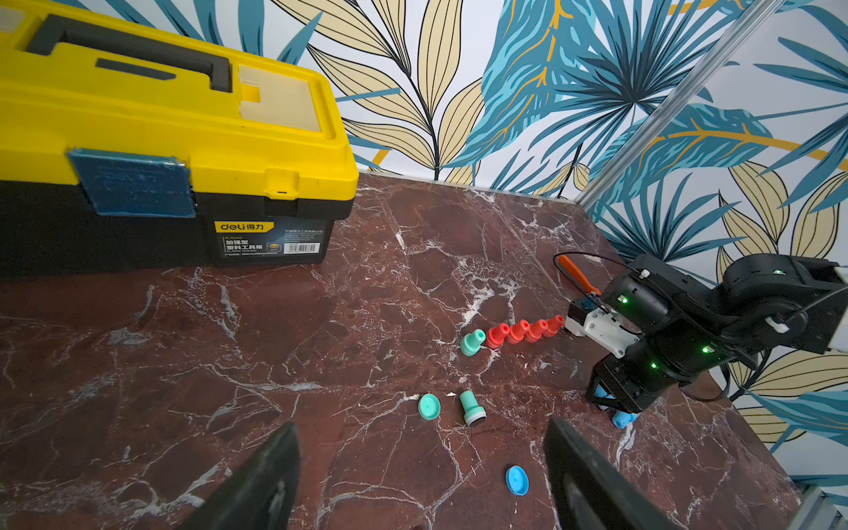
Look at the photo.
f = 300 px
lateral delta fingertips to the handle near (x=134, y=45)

Left: 256 millimetres

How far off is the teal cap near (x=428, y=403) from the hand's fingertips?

286 millimetres

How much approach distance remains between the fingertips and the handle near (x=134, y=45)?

254 millimetres

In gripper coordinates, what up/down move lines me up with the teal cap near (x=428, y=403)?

Down: 217 millimetres

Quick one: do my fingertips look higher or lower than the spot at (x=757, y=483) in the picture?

Higher

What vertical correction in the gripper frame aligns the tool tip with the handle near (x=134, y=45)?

Up: 131 millimetres

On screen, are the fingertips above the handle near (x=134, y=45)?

No

